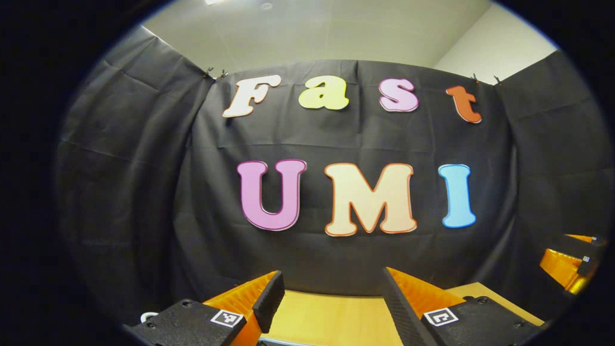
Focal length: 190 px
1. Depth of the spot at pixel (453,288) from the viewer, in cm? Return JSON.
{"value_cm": 46.0}
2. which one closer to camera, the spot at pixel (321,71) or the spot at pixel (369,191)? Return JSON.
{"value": "spot at pixel (369,191)"}
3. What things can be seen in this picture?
Colourful letters, black cloth backdrop, gripper fingers, wooden surface, ceiling
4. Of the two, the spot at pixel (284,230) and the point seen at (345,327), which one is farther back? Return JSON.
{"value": "spot at pixel (284,230)"}
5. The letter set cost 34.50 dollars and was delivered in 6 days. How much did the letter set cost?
34.50 dollars
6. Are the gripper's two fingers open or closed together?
The gripper's fingers are open, with a gap between them.
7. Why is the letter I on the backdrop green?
The letter I is actually blue, not green.
